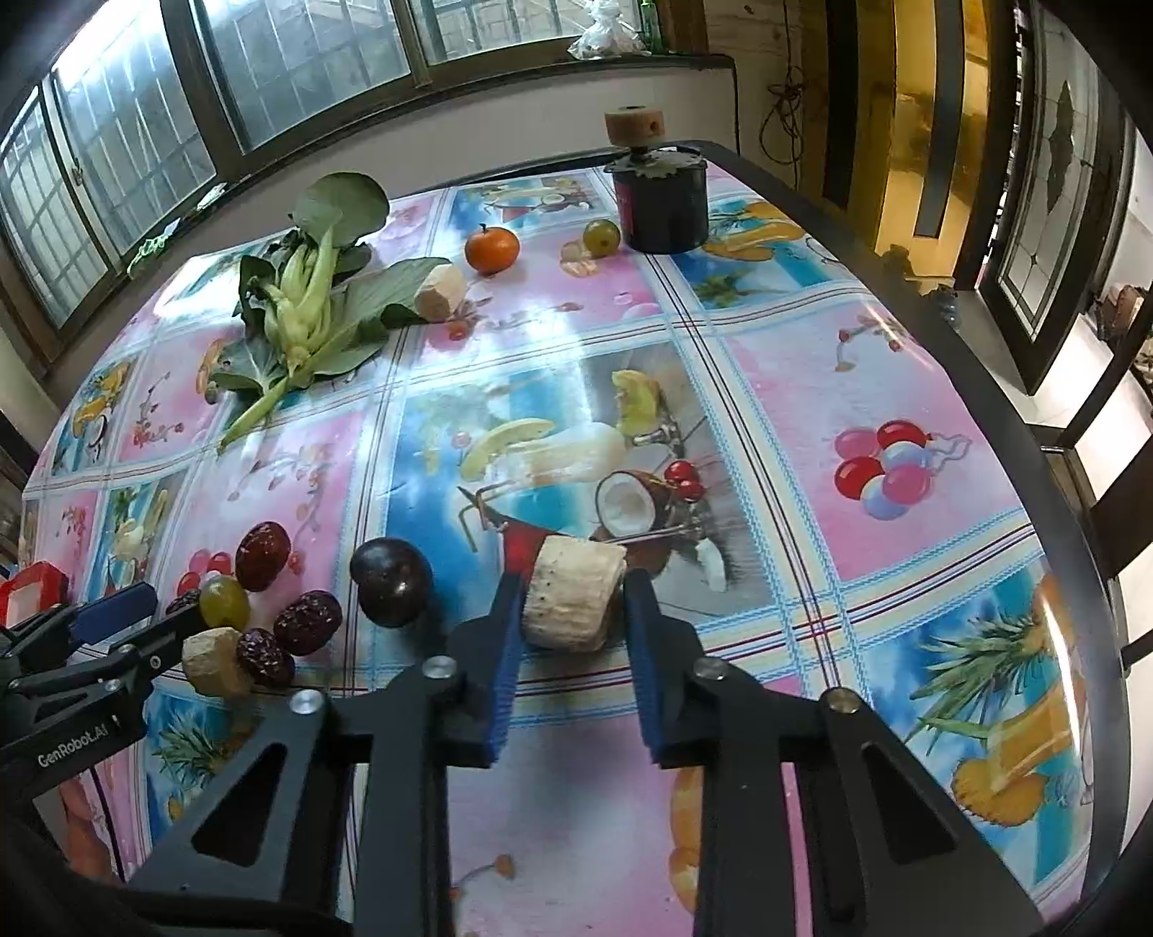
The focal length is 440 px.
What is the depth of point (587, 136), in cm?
82.3
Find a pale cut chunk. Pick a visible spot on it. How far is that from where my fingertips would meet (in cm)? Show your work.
Where the fingertips would meet: at (575, 597), depth ≈ 12.9 cm
Pale cut chunk: at (578, 574), depth ≈ 10.9 cm
Ahead = object depth − fingertip depth = 10.9 − 12.9 = -2.0 cm
Right of the fingertips ≈ 0.1 cm
Down from the fingertips ≈ -1.2 cm
Total distance = √(ahead² + right² + down²) = √((-2.0)² + 0.1² + (-1.2)²) = 2.3 cm
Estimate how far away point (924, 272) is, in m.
0.836
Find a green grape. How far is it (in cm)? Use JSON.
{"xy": [222, 597], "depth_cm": 12.2}
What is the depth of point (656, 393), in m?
0.164
